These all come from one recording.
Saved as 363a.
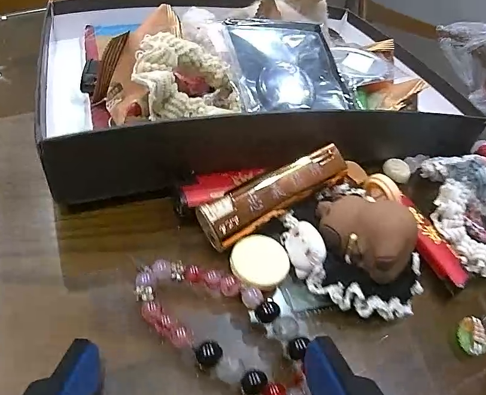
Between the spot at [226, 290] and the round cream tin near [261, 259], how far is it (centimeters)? 2.0 centimeters
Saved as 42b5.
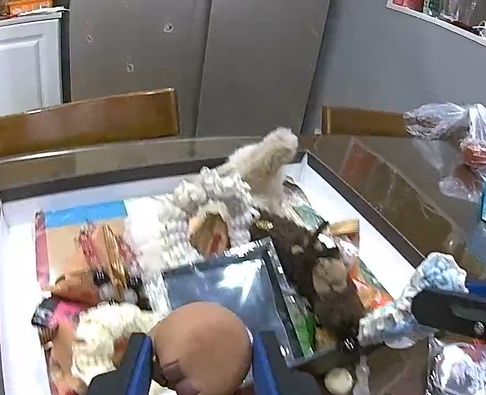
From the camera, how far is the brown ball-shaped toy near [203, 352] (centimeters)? 10.1 centimeters
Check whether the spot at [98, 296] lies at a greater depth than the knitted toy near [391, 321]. yes
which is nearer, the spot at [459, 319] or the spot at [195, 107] the spot at [459, 319]
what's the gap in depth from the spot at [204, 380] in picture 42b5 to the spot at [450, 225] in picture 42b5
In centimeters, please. 32.8 centimeters
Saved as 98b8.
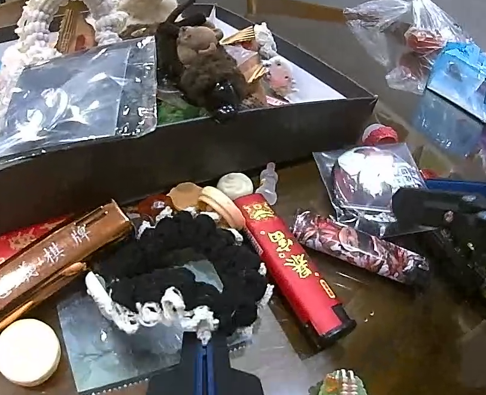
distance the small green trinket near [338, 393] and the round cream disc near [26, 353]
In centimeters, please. 11.4 centimeters
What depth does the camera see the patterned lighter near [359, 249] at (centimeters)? 17.3 centimeters
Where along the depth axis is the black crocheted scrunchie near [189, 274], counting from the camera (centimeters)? 12.2 centimeters
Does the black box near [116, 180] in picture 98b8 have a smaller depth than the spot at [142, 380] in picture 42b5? no
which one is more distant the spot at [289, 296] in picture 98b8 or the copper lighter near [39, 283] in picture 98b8 the spot at [289, 296] in picture 98b8
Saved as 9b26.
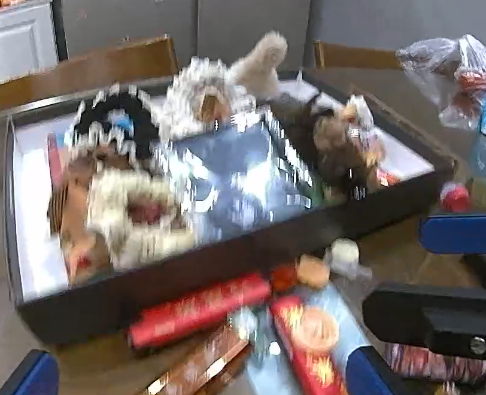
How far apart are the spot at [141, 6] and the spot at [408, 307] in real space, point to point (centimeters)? 122.5 centimeters
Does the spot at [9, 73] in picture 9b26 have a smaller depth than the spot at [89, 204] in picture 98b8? no
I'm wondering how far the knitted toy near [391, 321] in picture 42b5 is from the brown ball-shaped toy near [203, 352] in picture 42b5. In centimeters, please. 10.9 centimeters
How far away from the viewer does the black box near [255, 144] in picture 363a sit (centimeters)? 17.5 centimeters
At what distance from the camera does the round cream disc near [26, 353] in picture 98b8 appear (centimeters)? 10.2 centimeters
